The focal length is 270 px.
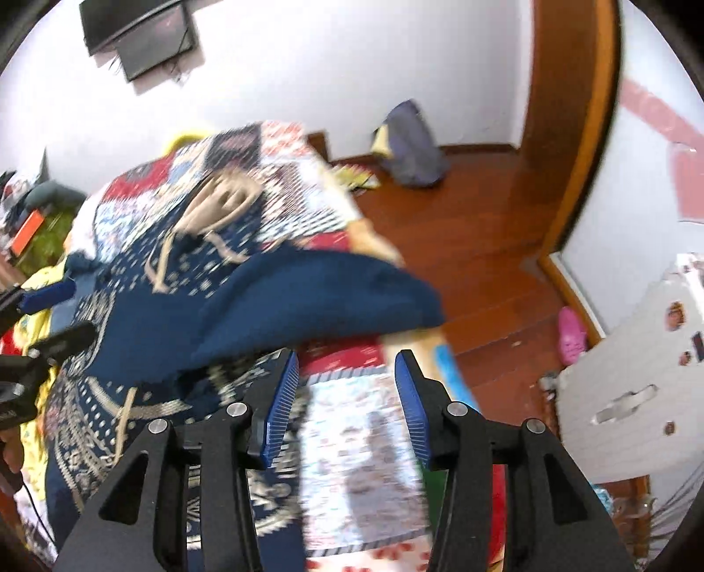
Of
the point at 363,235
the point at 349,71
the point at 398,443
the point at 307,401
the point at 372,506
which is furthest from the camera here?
the point at 349,71

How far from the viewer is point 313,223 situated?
1.371ft

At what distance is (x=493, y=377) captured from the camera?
708mm

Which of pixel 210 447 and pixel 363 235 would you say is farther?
pixel 363 235

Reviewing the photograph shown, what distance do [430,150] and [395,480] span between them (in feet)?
4.701

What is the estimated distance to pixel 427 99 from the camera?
1228 mm

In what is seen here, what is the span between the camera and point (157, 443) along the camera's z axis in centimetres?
5.4

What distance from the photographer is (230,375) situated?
22.9cm

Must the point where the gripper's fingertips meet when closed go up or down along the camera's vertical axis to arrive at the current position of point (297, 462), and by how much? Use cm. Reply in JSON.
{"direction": "down", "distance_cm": 10.4}

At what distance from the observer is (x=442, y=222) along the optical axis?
113.8 centimetres

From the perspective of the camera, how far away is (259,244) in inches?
12.61

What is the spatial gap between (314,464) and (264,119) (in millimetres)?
1494

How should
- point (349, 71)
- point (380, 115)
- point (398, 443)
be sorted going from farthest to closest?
point (380, 115) → point (349, 71) → point (398, 443)

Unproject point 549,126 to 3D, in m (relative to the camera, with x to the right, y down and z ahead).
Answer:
(1.264, -1.005, 1.068)

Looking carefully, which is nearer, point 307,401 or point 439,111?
point 307,401

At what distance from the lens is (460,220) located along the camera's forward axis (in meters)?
1.134

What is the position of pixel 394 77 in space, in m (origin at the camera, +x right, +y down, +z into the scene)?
(0.273, -1.141, 1.106)

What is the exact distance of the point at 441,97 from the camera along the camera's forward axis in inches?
48.15

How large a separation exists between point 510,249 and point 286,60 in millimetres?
1371

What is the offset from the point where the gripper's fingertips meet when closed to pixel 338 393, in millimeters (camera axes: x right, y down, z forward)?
(-6, 54, 98)

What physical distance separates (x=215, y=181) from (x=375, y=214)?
0.829 m

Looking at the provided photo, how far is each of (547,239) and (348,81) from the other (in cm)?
119.8

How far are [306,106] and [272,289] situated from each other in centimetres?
133.1

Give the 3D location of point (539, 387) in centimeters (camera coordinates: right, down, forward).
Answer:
(61.7, 30.5, 65.3)

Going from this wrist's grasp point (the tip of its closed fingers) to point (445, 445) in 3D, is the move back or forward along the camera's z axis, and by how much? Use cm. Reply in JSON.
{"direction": "back", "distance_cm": 6.6}

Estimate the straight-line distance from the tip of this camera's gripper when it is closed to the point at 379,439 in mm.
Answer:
116

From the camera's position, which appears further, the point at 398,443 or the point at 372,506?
the point at 398,443
